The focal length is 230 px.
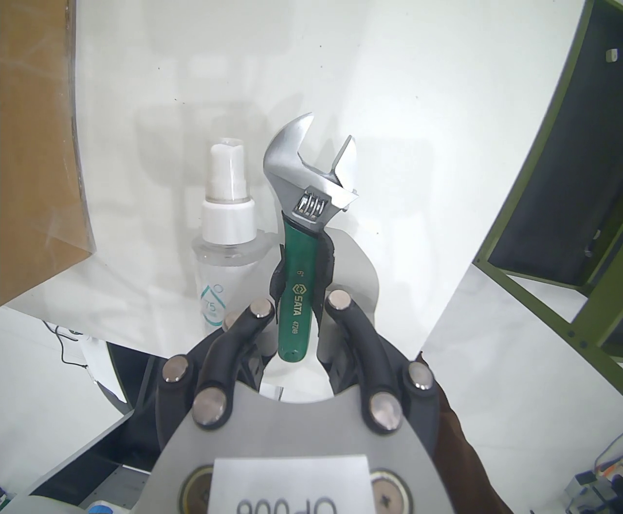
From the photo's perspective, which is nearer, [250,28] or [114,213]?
[250,28]

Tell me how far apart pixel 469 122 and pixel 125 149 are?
181mm

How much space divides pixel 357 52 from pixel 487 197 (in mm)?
96

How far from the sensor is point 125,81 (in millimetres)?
113

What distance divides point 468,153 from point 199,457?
15.2cm

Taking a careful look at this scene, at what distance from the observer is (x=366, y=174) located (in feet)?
0.39

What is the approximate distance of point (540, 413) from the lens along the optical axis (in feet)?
3.41

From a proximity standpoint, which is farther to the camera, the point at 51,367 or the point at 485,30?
the point at 51,367

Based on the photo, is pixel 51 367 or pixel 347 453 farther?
pixel 51 367

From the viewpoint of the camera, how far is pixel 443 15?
0.09 m

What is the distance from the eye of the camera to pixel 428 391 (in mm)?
64

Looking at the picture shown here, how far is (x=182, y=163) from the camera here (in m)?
0.13

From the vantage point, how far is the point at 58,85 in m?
0.11

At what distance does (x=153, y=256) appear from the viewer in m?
0.15

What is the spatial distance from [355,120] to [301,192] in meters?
0.04

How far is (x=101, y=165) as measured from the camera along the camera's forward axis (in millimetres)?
133

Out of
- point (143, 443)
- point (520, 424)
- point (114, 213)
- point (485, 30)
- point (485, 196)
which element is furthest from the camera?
point (520, 424)

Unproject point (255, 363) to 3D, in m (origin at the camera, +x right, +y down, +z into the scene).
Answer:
(-0.017, 0.040, 0.079)

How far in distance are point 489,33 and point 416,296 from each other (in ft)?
0.45

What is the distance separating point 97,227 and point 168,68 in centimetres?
11.2

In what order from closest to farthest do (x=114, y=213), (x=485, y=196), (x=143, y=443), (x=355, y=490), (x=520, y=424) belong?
1. (x=355, y=490)
2. (x=485, y=196)
3. (x=114, y=213)
4. (x=143, y=443)
5. (x=520, y=424)

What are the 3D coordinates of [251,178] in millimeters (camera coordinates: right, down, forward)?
(-28, -37, 126)

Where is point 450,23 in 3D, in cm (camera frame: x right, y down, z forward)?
(6.4, -9.6, 9.0)
